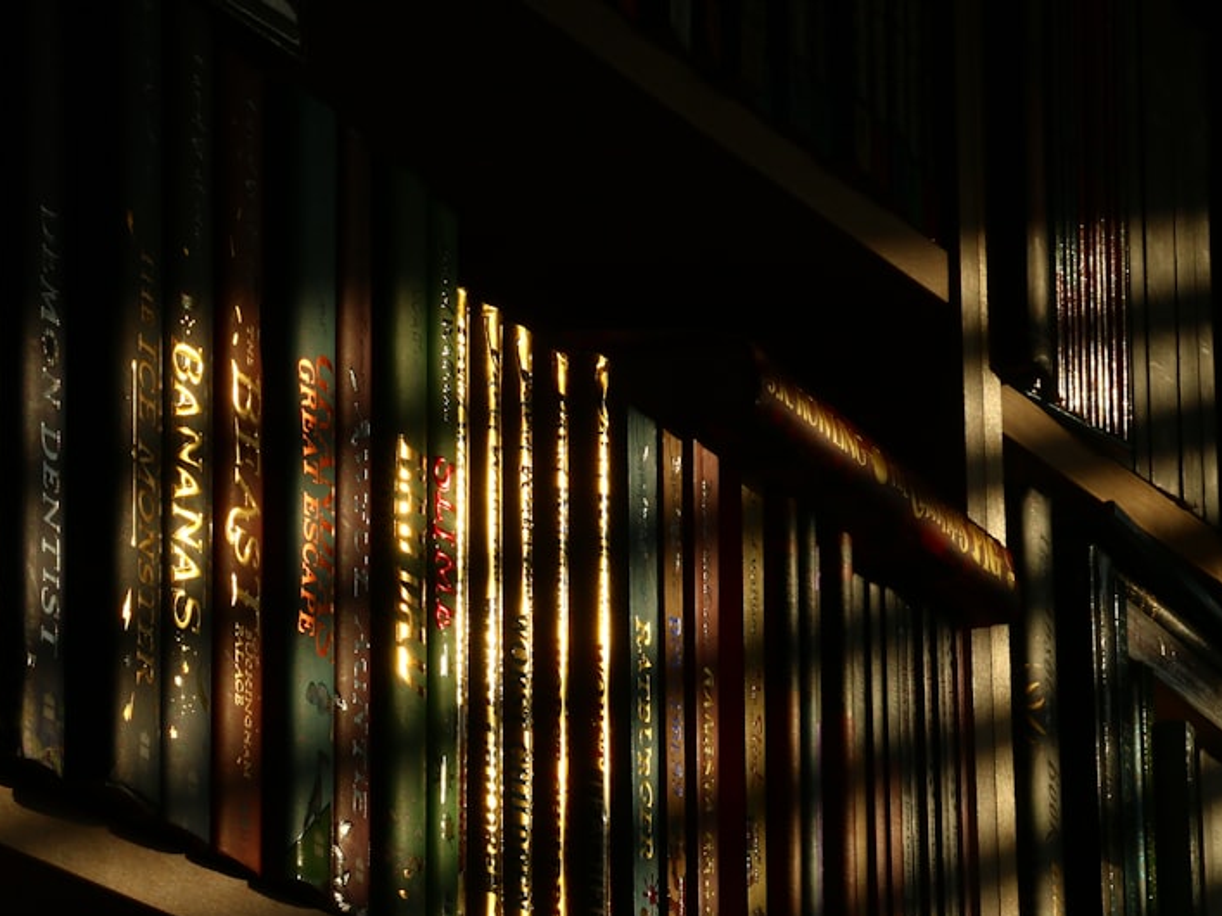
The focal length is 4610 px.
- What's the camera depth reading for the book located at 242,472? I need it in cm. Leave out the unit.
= 110.5
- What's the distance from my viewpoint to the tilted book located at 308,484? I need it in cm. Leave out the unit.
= 113.3
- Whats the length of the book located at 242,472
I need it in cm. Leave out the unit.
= 19.6
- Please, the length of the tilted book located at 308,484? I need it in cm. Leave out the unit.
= 19.5
